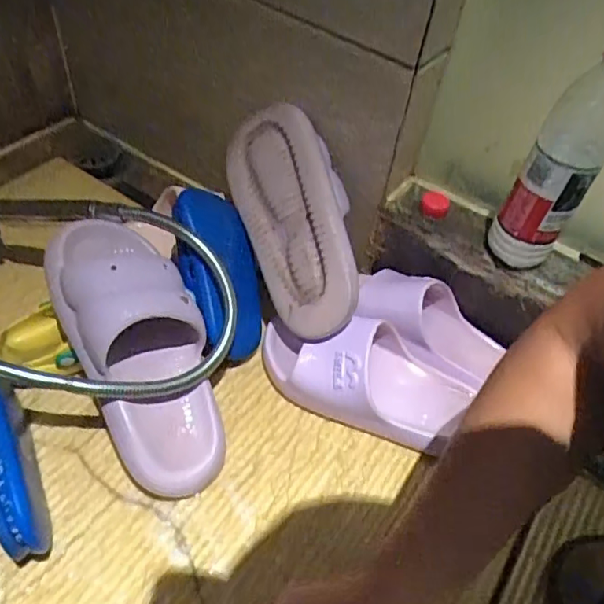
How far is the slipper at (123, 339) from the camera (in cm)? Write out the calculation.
Edges: (81, 220), (201, 491)
Actual span across the view ~ 26.1 cm
Span in pixels = sqrt((201 - 81)**2 + (491 - 220)**2) = 296 px
Focal length ~ 560 px
Depth = focal length * actual span / span in pixels = 560 * 26.1 / 296 = 49.4 cm
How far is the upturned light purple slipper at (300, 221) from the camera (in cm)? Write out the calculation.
Edges: (258, 111), (342, 329)
Actual span across the view ~ 24.5 cm
Span in pixels = sqrt((342 - 258)**2 + (329 - 111)**2) = 234 px
Depth = focal length * actual span / span in pixels = 560 * 24.5 / 234 = 58.6 cm
